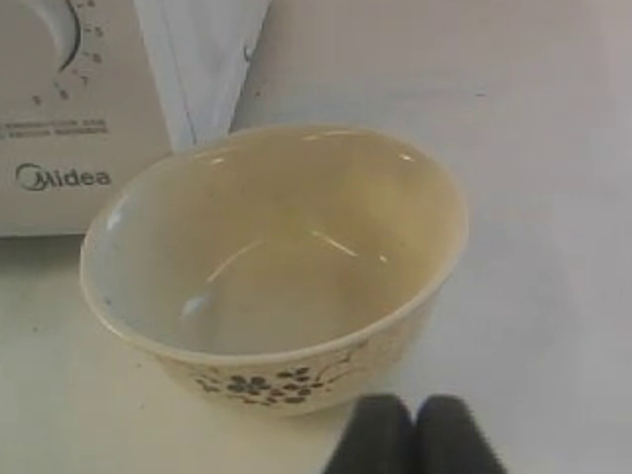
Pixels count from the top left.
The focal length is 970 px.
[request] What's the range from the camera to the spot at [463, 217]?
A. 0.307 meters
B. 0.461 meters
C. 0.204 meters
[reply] A. 0.307 meters
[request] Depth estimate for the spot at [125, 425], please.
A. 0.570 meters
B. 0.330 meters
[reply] B. 0.330 meters
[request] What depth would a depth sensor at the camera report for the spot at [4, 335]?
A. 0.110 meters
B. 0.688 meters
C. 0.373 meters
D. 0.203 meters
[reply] C. 0.373 meters
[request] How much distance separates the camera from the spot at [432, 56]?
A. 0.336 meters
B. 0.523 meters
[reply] B. 0.523 meters
